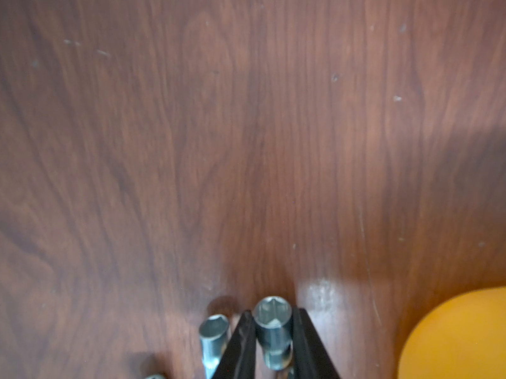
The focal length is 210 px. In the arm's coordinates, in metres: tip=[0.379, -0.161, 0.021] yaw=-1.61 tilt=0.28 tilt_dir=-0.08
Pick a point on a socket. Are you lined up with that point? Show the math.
Socket: pixel (274, 327)
Spot straight below the gripper: (277, 312)
Gap right in the image ≈ -0.001 m
Gap up in the image ≈ 0.002 m
Image right, in the arm's axes = (cos(yaw), sin(yaw)) = (cos(-1.61), sin(-1.61)) = (-0.039, -0.999)
Image up, in the arm's axes = (-sin(yaw), cos(yaw)) = (0.999, -0.039)
Move = gap right × image right + gap up × image up = -0.001 × (-0.039, -0.999) + 0.002 × (0.999, -0.039) = (0.002, 0.001) m
Goal = tip + move = (0.379, -0.161) + (0.002, 0.001) = (0.381, -0.160) m
Length of the move = √(0.002² + 0.001²) = 0.002 m
Lined up (within 0.02 m)? 0.002 < 0.02, so yes
